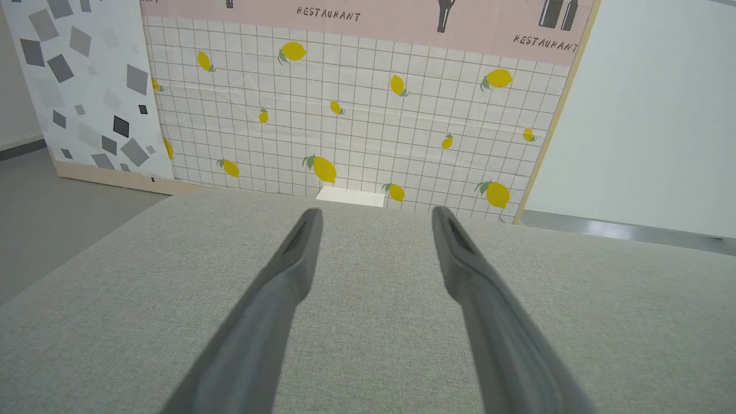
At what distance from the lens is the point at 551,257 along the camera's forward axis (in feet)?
1.18

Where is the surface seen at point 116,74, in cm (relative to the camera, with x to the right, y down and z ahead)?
(-79.6, -39.0, 86.4)

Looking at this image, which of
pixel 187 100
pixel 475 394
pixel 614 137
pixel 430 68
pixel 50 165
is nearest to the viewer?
pixel 475 394

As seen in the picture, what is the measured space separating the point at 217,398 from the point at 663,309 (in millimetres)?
437

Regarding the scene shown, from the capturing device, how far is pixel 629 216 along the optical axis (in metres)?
1.09

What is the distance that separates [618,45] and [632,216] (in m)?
0.67

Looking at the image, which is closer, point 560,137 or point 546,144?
point 546,144

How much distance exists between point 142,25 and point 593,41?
1.36 m

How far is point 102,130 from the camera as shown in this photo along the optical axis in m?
0.97

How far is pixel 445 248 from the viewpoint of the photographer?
0.296 ft

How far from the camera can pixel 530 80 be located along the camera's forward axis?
0.76 m

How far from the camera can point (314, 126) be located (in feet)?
2.89

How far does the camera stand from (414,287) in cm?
28.4

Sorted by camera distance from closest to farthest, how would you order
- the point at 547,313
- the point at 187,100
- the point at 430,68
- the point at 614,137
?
1. the point at 547,313
2. the point at 430,68
3. the point at 187,100
4. the point at 614,137

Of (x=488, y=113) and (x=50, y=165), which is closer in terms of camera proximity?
(x=488, y=113)

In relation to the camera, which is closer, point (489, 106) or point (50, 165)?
point (489, 106)

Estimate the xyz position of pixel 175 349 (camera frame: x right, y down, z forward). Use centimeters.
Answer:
(-14.6, 11.7, 20.9)

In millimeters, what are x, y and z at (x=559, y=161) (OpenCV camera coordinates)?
(712, -128, 1022)

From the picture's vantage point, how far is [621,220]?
3.598 feet

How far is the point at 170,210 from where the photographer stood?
39.9cm

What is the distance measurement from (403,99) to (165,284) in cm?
72.8

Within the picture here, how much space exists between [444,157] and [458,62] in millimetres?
270

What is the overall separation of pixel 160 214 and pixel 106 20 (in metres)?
0.84
